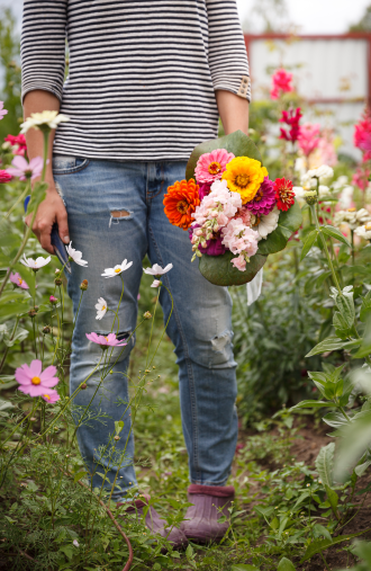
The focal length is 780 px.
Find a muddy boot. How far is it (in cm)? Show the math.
Location: (155, 523)
Opposite edges: (119, 502), (186, 546)
Apparent size = sqrt((186 - 119)^2 + (546 - 502)^2) = 80 px
Real size ≈ 21.4 cm
Distance = focal length * real size / apparent size = 780 * 21.4 / 80 = 208.7 cm
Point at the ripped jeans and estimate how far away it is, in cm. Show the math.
Location: (184, 321)
Opposite edges: (107, 162), (191, 480)
Apparent size = sqrt((191 - 107)^2 + (480 - 162)^2) = 329 px
Real size ≈ 89.3 cm
Distance = focal length * real size / apparent size = 780 * 89.3 / 329 = 211.7 cm
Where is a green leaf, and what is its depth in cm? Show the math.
Location: (227, 143)
Opposite edges: (189, 159), (253, 142)
Apparent size = sqrt((253 - 189)^2 + (159 - 142)^2) = 66 px
Real size ≈ 15.8 cm
Distance = focal length * real size / apparent size = 780 * 15.8 / 66 = 186.7 cm
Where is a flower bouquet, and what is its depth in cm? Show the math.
Location: (232, 210)
Opposite edges: (216, 139), (247, 280)
Apparent size = sqrt((247 - 216)^2 + (280 - 139)^2) = 144 px
Real size ≈ 33.7 cm
Distance = focal length * real size / apparent size = 780 * 33.7 / 144 = 182.5 cm
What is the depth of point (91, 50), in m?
2.072
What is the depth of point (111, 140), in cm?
206.4
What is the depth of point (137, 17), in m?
2.063
